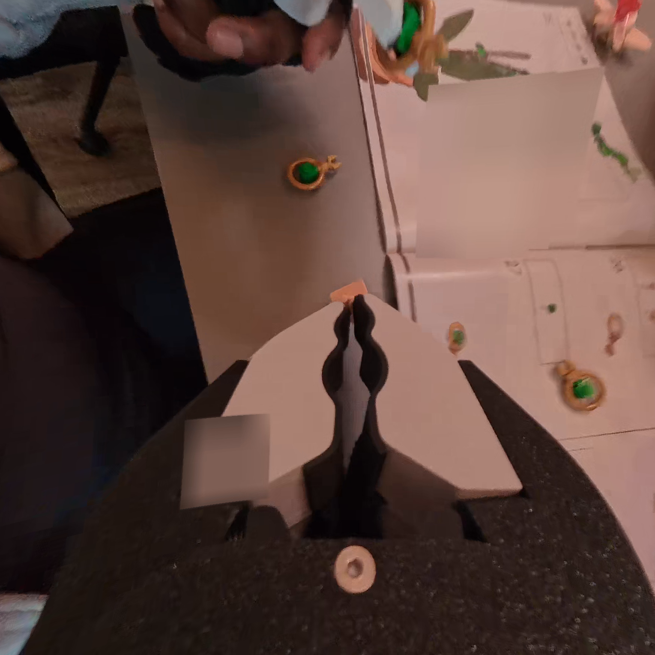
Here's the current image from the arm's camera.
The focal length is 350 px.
further back: the point at (85, 378) or the point at (239, 363): point at (85, 378)
camera depth of the point at (453, 412) (centimetres): 8
estimated depth of the point at (4, 204) (centimetres): 27
distant one of the point at (288, 207), the point at (164, 386): point at (164, 386)
the point at (562, 33) depth estimate (centimetres): 24
the point at (453, 412) / the point at (164, 386) distance (centimetres): 25
line length the point at (85, 378) to the point at (562, 33) (centimetres): 40
